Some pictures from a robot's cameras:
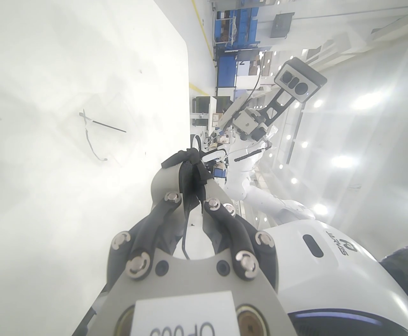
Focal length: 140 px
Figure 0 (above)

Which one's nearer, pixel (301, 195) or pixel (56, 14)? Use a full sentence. Comparing how far pixel (301, 195) and pixel (56, 14) are from the camera, the nearer is pixel (56, 14).
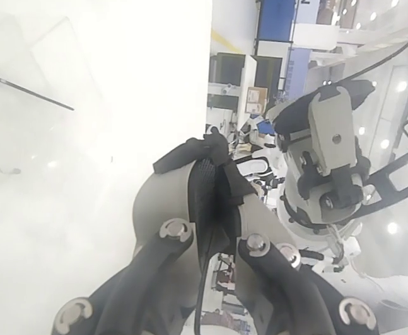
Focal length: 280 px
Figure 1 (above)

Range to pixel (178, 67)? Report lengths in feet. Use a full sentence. The estimated depth of pixel (178, 67) from the camera is 1.8 feet.
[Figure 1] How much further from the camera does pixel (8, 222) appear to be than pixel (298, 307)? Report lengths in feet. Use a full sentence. With pixel (298, 307) set to zero depth, pixel (8, 222) sits at 0.5 feet.
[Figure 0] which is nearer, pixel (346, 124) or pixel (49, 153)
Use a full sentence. Between pixel (346, 124) and pixel (49, 153), the one more in the foreground is pixel (49, 153).
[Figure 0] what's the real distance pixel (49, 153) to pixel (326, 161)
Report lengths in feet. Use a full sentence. A string stretched from pixel (49, 153) to pixel (326, 161) would measure 19.7 feet.
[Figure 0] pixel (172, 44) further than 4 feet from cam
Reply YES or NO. NO
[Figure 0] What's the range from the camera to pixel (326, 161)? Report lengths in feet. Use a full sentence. The distance from the camera to pixel (326, 161) is 14.5 feet.
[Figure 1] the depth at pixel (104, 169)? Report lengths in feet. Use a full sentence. In camera coordinates, pixel (104, 169) has a depth of 1.2 feet.
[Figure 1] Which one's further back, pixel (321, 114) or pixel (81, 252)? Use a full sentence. As for pixel (321, 114) and pixel (81, 252), the farther away is pixel (81, 252).
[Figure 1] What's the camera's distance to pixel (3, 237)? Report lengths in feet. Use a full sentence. The z-distance from the camera to pixel (3, 237) is 0.8 feet.
